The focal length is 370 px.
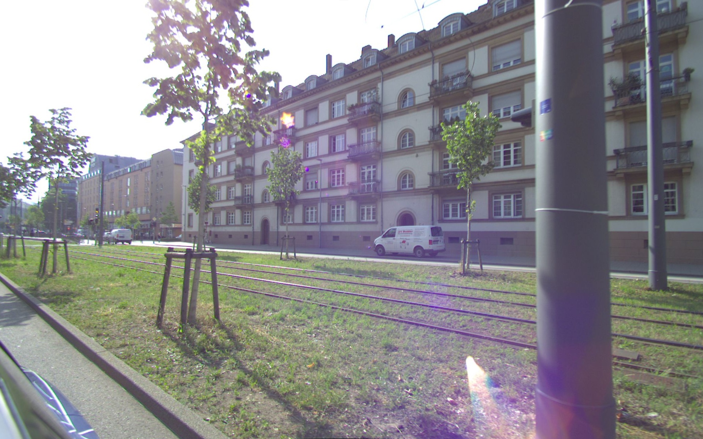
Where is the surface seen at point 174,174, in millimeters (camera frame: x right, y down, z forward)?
(-36887, -9164, 78420)

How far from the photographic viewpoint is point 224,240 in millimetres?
46785

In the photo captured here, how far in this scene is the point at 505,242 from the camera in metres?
23.4

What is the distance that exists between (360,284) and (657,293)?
26.3ft

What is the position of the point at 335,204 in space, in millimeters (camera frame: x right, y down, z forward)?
(-975, -1252, 33452)

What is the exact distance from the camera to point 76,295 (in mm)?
9653

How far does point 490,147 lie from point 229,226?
3990 centimetres

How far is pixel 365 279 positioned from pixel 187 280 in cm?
675

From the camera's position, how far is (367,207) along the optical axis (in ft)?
102

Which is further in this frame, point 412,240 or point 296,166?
point 412,240

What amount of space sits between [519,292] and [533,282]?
1824 mm

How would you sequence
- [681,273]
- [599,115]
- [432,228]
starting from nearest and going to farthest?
[599,115], [681,273], [432,228]

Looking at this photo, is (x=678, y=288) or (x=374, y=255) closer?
(x=678, y=288)

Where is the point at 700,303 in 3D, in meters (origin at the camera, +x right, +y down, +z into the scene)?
(8.08, 1.88, 8.32)

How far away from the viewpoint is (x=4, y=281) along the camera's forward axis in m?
13.0

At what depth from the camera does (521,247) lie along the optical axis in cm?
2240

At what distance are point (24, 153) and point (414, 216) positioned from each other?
880 inches

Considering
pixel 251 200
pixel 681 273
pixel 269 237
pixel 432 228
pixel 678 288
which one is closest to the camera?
pixel 678 288

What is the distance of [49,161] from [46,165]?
0.34 metres

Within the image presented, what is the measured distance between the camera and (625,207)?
19025 millimetres

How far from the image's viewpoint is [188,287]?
40.4 feet

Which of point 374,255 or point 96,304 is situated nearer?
point 96,304

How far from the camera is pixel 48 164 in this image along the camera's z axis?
1159cm
